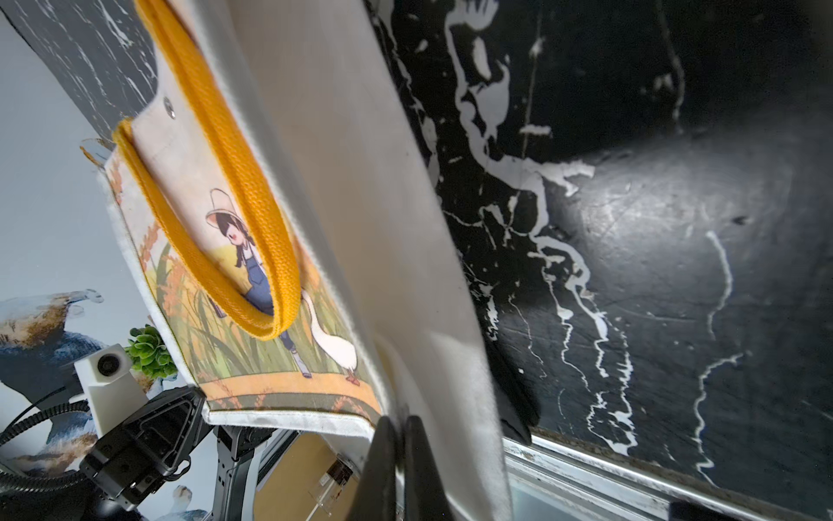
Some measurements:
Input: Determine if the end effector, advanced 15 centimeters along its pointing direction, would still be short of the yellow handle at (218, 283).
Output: No.
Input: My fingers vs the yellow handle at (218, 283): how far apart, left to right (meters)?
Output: 0.121 meters left.
